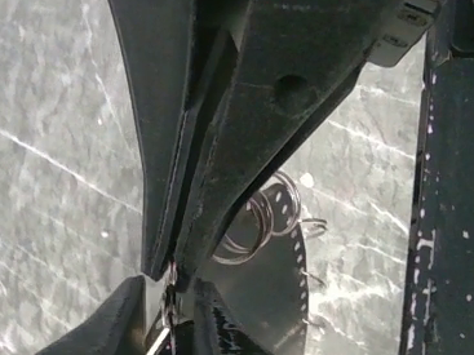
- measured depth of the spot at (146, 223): 14.3 centimetres
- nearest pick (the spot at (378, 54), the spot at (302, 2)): the spot at (302, 2)
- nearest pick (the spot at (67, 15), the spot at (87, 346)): the spot at (87, 346)
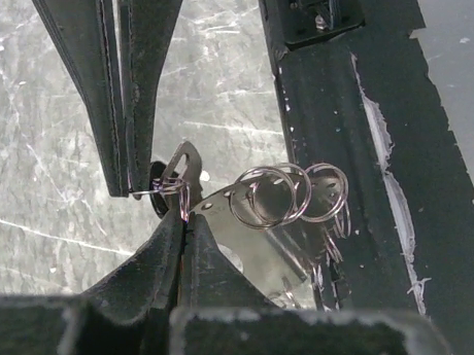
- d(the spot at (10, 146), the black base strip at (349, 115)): 34.4 centimetres
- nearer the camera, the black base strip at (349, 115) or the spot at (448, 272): the spot at (448, 272)
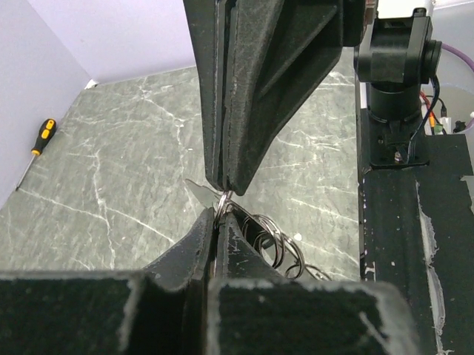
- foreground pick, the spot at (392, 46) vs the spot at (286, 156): the spot at (392, 46)
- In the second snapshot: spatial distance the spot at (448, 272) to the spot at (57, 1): 28.9 centimetres
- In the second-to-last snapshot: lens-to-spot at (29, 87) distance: 48.0 centimetres
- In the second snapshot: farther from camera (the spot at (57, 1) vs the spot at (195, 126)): the spot at (195, 126)
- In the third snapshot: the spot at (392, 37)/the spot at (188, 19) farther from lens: the spot at (392, 37)
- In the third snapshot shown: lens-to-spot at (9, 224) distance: 62.1 centimetres
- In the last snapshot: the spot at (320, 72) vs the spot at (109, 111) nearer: the spot at (320, 72)
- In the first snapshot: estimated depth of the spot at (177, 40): 10.0 centimetres
